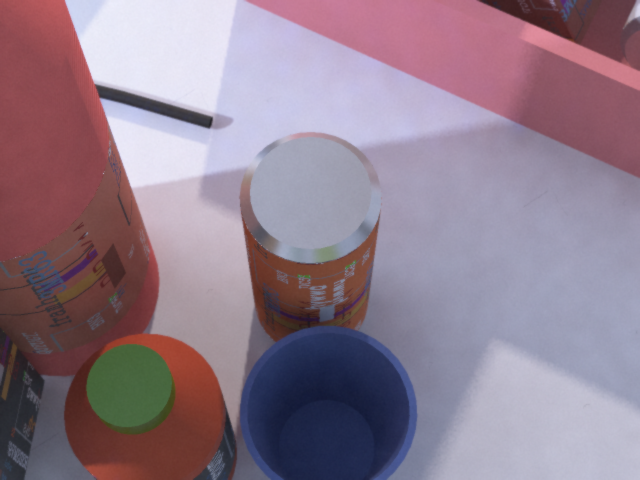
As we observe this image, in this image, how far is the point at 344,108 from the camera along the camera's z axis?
24.37 inches

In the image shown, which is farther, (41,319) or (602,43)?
(602,43)

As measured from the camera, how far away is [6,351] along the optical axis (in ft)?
1.641

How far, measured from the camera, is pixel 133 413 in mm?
432

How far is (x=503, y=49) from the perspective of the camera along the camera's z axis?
563mm

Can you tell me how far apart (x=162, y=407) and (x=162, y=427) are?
1.8 cm

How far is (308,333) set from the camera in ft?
1.633

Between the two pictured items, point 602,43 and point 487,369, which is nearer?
point 487,369

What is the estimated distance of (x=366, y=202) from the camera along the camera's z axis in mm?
456

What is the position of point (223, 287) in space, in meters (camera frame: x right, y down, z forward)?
(-0.046, 0.022, 0.585)

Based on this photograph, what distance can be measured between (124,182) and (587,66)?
0.692ft

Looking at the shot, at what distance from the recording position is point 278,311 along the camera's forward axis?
52.0cm

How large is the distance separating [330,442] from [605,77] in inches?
7.98

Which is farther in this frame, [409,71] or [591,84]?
[409,71]

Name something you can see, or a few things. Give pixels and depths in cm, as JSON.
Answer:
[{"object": "can", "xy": [310, 232], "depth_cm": 45.2}]

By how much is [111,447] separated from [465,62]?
0.256 m

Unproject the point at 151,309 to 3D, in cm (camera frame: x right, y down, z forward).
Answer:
(-7.8, 3.2, 57.4)

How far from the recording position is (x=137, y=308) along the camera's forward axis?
550 millimetres
